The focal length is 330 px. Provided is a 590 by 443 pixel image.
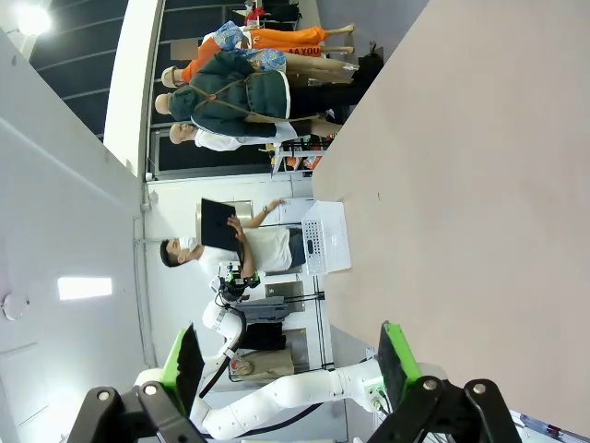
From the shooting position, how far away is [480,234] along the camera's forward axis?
39.9 cm

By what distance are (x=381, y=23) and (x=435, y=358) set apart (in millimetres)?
2506

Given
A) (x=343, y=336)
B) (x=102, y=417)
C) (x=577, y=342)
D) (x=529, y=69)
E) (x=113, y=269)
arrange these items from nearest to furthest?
(x=102, y=417), (x=577, y=342), (x=529, y=69), (x=113, y=269), (x=343, y=336)

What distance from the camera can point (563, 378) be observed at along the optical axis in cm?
25.0

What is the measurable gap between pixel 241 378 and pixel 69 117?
11.318 ft

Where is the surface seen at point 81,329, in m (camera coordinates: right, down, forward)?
(-1.795, 0.784, 2.300)

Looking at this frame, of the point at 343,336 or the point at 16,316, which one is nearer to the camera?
the point at 16,316

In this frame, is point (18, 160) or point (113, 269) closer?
point (18, 160)

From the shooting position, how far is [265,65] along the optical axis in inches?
85.62

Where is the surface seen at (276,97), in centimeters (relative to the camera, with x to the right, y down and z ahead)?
(-13.3, -85.5, 196.7)

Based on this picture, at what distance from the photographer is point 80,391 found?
6.761ft

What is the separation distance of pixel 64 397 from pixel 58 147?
74.83 inches

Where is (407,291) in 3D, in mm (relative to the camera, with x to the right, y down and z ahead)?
(212, 109, 619)

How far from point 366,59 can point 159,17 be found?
366.6 centimetres

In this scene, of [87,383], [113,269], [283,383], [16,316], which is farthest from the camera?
[113,269]

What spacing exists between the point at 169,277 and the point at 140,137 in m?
1.823

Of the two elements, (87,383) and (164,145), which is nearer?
(87,383)

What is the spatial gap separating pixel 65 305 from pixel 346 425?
343.9 centimetres

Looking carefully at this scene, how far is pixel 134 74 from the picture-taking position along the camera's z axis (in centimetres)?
376.7

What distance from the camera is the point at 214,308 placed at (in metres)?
1.240

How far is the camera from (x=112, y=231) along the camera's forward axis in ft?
10.356

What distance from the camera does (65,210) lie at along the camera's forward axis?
2245 millimetres

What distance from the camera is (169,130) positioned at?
4198mm
